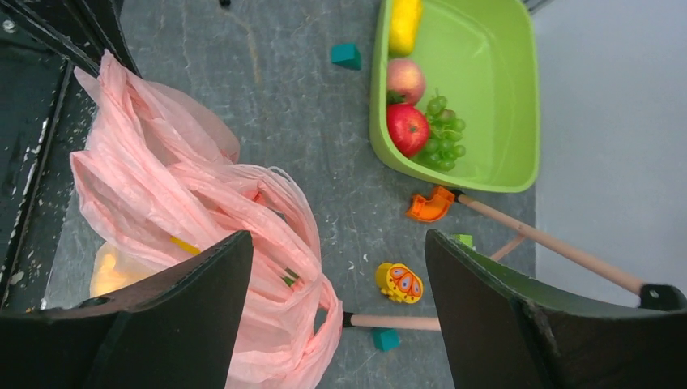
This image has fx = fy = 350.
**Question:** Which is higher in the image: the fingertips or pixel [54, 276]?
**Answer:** The fingertips.

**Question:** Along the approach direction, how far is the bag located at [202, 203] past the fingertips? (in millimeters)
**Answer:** 34 mm.

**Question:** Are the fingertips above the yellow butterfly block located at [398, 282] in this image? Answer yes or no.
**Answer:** Yes.

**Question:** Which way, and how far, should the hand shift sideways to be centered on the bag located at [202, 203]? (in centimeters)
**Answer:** Left: 7.4 cm.

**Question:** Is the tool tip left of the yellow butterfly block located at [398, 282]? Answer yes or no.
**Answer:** Yes.

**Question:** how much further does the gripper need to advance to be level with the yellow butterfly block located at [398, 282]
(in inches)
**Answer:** 5.0 in.

